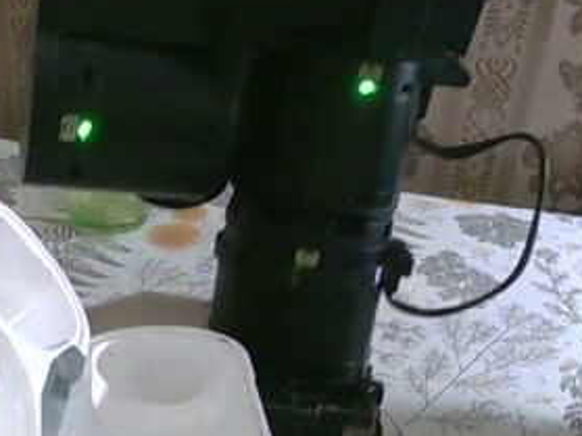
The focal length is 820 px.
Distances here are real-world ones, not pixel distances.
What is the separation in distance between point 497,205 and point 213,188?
543 mm

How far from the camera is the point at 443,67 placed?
0.265 m

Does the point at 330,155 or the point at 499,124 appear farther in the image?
the point at 499,124

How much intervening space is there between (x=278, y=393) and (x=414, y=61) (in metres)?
0.111

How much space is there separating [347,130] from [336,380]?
0.083 metres

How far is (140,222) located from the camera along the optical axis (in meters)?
0.617

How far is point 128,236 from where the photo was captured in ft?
1.969

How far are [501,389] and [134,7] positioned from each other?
13.23 inches

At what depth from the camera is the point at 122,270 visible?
556mm

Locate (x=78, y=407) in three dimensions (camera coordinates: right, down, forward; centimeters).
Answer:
(-2.1, 1.9, 7.7)

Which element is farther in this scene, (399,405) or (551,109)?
(551,109)

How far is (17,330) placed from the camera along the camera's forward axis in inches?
3.15

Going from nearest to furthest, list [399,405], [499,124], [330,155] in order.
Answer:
[330,155] → [399,405] → [499,124]

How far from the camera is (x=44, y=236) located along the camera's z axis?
1.933 ft

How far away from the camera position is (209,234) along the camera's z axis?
2.015ft

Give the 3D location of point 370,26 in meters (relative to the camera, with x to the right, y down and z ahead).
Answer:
(0.020, -0.051, 0.228)

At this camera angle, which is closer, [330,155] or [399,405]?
[330,155]

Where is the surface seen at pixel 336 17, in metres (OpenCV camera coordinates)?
(0.012, -0.054, 0.232)

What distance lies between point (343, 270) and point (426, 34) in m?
0.076

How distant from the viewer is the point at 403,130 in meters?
0.264

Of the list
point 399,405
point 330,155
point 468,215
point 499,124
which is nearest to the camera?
point 330,155

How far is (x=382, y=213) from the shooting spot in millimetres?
269

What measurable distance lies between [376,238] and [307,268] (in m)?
0.025
